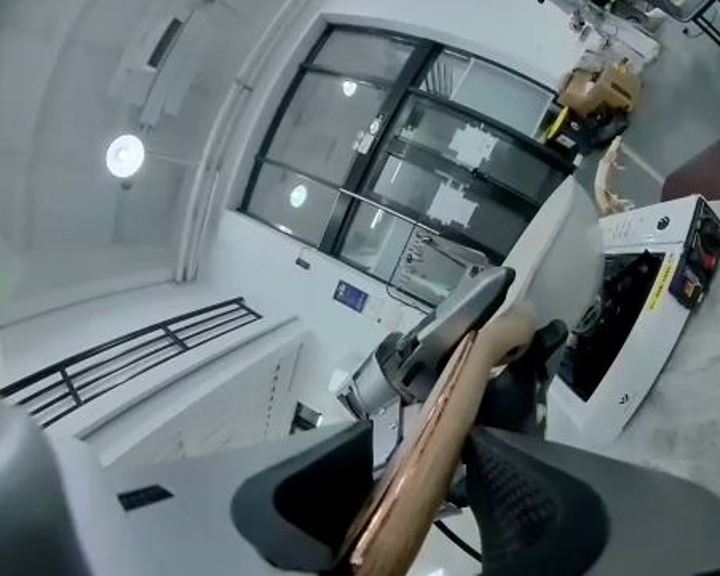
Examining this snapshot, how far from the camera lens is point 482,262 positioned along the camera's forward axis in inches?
90.28

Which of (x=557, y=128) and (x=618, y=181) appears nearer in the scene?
(x=618, y=181)

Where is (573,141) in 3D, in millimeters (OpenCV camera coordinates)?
(2314, -1800, 1878)

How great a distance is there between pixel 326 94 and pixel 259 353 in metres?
3.516

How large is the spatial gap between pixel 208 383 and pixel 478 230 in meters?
3.234

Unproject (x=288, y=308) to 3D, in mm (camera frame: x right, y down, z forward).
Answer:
(-1016, 282, 3464)

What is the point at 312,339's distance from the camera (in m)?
3.416

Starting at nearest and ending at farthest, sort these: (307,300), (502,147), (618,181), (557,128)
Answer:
(618,181) → (557,128) → (502,147) → (307,300)

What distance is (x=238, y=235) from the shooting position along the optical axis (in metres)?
3.560

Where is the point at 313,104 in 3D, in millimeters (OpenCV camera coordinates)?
(-783, -2651, 3189)

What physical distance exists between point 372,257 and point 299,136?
2.109m

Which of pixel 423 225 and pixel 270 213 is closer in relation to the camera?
pixel 423 225

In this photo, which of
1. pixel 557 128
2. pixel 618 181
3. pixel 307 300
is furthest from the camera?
pixel 307 300

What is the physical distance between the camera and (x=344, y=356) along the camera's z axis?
3.291m

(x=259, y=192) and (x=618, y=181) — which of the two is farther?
(x=259, y=192)

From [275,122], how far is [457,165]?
2.789 m

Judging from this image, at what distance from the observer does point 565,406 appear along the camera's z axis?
0.214 metres

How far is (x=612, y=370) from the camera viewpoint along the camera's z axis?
16.4 cm

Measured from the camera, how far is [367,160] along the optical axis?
2.946 metres

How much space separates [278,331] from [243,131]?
287.2cm

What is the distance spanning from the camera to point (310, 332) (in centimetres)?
340.8

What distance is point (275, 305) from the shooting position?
353.3cm

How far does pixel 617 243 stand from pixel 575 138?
303.9 centimetres
